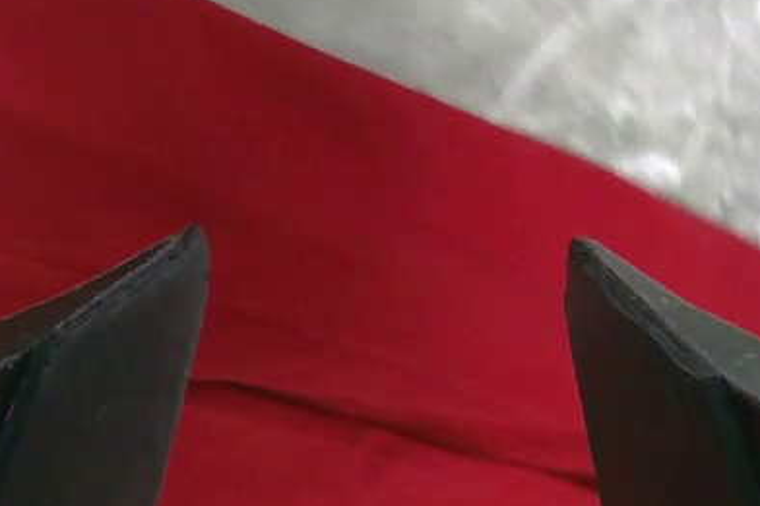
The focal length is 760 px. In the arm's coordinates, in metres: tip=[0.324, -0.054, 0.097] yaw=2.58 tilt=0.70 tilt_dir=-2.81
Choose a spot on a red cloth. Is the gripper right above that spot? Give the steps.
Red cloth: at (22, 109)
Spot straight below the gripper: (260, 132)
Error right in the image ≈ -0.061 m
Error up in the image ≈ 0.014 m
Image right, in the arm's axes = (cos(yaw), sin(yaw)) = (cos(2.58), sin(2.58)) = (-0.846, 0.533)
Image up, in the arm's axes = (-sin(yaw), cos(yaw)) = (-0.533, -0.846)
Move = error right × image right + error up × image up = -0.061 × (-0.846, 0.533) + 0.014 × (-0.533, -0.846) = (0.044, -0.044) m
Goal = tip + move = (0.324, -0.054) + (0.044, -0.044) = (0.368, -0.098) m
Length of the move = √(0.044² + (-0.044)²) = 0.062 m
Lined up (within 0.02 m)? 0.062 ≥ 0.02, so no
